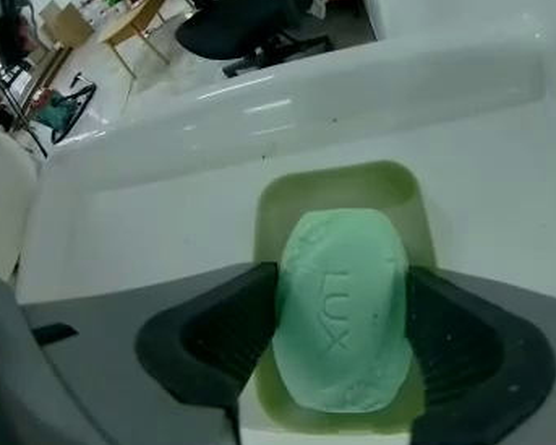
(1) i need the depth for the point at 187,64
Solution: Roughly 179.2 cm.
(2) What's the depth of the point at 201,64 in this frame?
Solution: Roughly 170.7 cm.
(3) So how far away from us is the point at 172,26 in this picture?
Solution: Roughly 215.3 cm.
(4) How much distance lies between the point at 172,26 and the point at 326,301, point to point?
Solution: Roughly 321.1 cm.
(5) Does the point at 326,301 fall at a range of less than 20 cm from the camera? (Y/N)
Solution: Y.
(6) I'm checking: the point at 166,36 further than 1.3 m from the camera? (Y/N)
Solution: Y.
